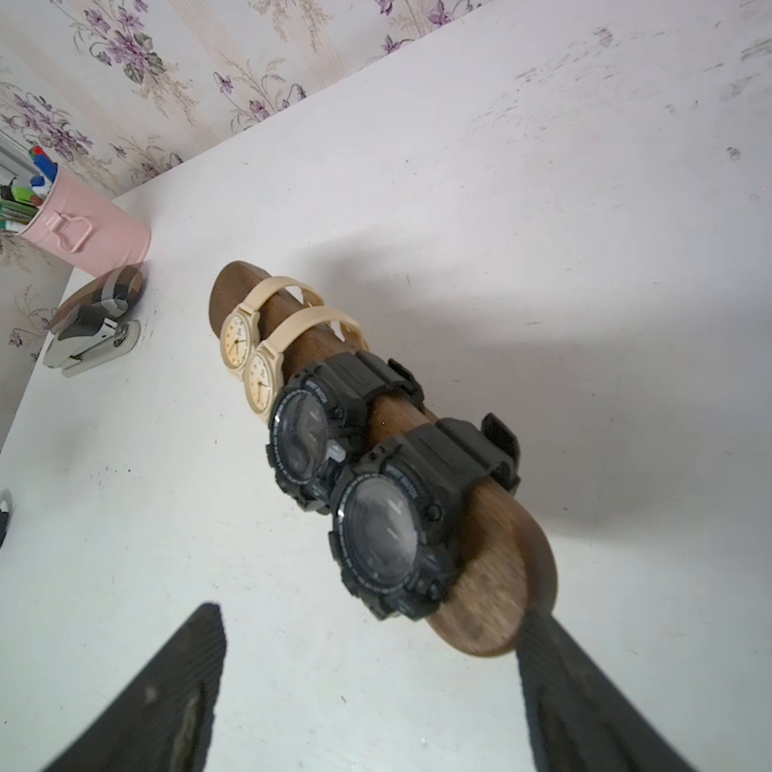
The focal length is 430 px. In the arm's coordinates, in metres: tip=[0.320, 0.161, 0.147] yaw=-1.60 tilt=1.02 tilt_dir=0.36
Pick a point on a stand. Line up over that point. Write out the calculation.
Stand: at (510, 587)
Spot straight below the gripper: (463, 622)
Gap right in the image ≈ 0.018 m
Gap up in the image ≈ 0.010 m
Image right, in the arm's axes = (cos(yaw), sin(yaw)) = (cos(-1.60), sin(-1.60)) = (-0.029, -1.000)
Image up, in the arm's axes = (-sin(yaw), cos(yaw)) = (1.000, -0.029)
Move = gap right × image right + gap up × image up = 0.018 × (-0.029, -1.000) + 0.010 × (1.000, -0.029) = (0.009, -0.018) m
Goal = tip + move = (0.320, 0.161) + (0.009, -0.018) = (0.329, 0.143) m
Length of the move = √(0.009² + (-0.018)²) = 0.02012 m
Lined up to begin with (within 0.02 m)? 0.02012 ≥ 0.02, so no
